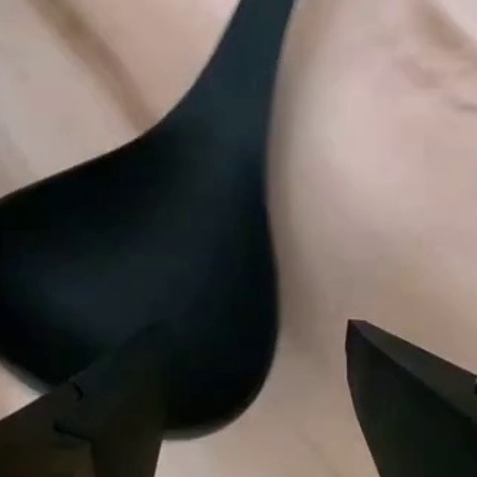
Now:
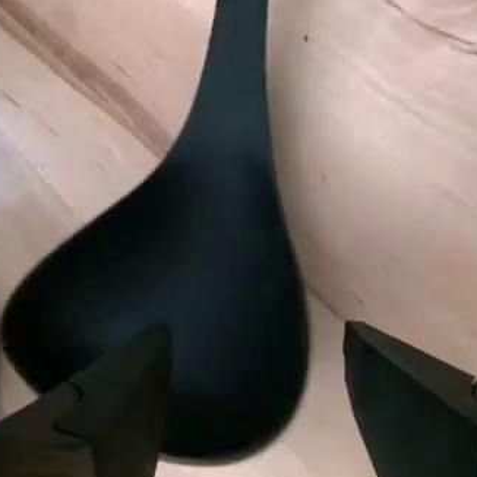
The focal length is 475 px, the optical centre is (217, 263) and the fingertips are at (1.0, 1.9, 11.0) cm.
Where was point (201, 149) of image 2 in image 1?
[193, 127]
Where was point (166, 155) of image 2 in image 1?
[154, 125]
